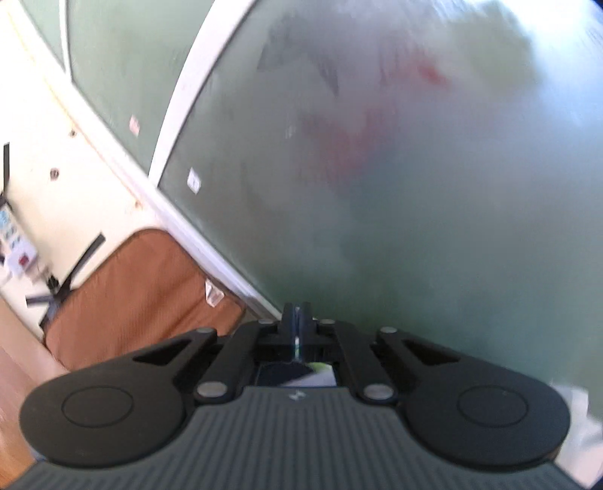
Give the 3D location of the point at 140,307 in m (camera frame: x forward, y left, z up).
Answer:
(0.359, 0.241, -0.082)

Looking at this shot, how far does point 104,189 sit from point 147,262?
0.149 meters

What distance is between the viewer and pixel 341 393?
0.194 ft

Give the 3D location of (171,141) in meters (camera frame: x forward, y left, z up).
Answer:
(0.266, 0.144, 0.120)

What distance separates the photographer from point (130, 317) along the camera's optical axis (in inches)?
13.59

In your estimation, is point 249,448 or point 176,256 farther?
point 176,256

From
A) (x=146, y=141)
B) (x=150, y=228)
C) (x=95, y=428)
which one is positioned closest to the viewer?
(x=95, y=428)

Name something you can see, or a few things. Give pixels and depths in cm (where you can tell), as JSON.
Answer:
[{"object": "brown cushion", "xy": [140, 287], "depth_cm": 36.9}, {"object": "frosted glass door", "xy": [415, 189]}]

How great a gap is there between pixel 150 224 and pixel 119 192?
0.263 feet

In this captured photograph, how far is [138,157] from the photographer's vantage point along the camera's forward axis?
1.064ft

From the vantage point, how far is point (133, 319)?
1.141 feet

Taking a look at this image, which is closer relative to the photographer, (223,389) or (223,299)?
(223,389)

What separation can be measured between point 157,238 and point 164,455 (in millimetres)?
430

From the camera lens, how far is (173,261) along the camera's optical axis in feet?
1.358

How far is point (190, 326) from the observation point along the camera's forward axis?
15.35 inches

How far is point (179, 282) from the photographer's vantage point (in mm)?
409

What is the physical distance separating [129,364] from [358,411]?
0.201ft

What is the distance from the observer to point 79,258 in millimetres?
329
